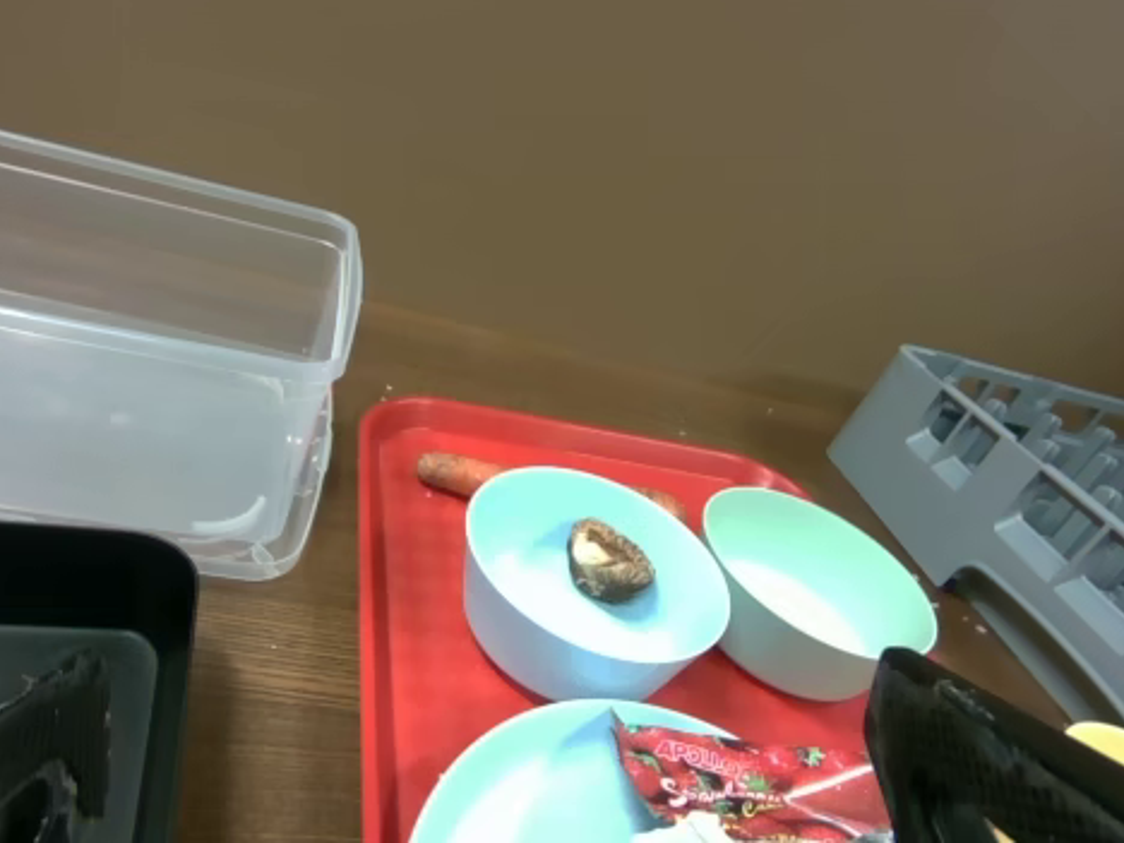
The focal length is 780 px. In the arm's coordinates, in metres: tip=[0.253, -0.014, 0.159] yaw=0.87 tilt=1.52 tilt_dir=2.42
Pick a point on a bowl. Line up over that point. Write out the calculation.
Bowl: pixel (582, 649)
Going straight down, the gripper lands: below the picture
Gap right in the picture ≈ 0.072 m
Gap up in the picture ≈ 0.142 m
Picture right, in the arm's axes = (cos(yaw), sin(yaw)) = (cos(0.87), sin(0.87)) = (0.645, 0.764)
Picture up, in the arm's axes = (-sin(yaw), cos(yaw)) = (-0.764, 0.645)
Move = gap right × picture right + gap up × picture up = 0.072 × (0.645, 0.764) + 0.142 × (-0.764, 0.645) = (-0.062, 0.147) m
New position = tip + move = (0.253, -0.014) + (-0.062, 0.147) = (0.191, 0.133) m
Distance to move = √((-0.062)² + 0.147²) = 0.160 m
Lined up before moving (within 0.02 m)? 0.160 ≥ 0.02, so no
